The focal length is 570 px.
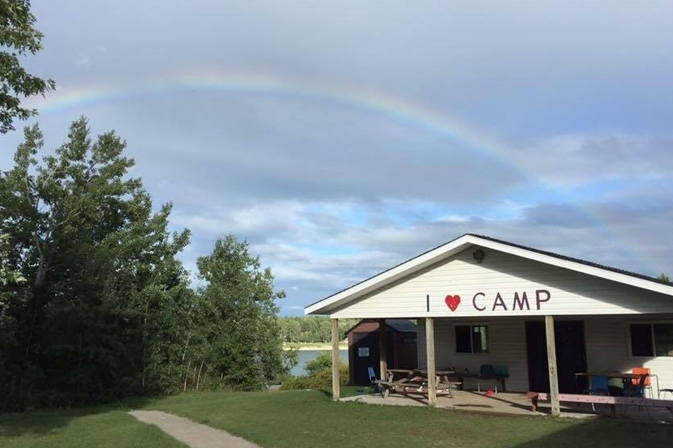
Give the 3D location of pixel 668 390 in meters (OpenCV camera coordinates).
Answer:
(7.99, 4.02, 13.76)

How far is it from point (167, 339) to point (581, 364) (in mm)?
15926

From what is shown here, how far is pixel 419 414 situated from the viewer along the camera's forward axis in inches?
536

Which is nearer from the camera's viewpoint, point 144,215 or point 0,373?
point 0,373

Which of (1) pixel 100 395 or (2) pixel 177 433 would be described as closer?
(2) pixel 177 433

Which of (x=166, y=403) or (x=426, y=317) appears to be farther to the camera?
(x=166, y=403)

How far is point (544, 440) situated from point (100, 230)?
2056 centimetres

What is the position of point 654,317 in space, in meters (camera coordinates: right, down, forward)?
(8.39, 2.46, 15.03)

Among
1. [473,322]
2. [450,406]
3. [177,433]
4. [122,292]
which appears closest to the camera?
[177,433]

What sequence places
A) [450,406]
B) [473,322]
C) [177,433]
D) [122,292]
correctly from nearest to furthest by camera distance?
[177,433], [450,406], [473,322], [122,292]

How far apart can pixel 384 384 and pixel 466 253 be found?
15.8ft

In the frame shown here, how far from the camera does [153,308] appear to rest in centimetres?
2419

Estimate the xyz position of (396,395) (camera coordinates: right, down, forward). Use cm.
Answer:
(183, 521, 1739)

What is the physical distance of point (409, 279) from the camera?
15.9m

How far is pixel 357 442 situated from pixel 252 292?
16.4 metres

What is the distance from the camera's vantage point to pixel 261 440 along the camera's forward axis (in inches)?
417

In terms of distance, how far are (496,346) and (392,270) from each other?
4.93m

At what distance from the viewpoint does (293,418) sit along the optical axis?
1331 centimetres

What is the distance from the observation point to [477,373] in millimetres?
18031

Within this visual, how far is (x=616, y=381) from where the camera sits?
50.0 ft

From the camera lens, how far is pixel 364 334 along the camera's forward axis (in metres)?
22.8

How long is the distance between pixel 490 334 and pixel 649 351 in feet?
14.5

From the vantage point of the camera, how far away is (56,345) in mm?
19765
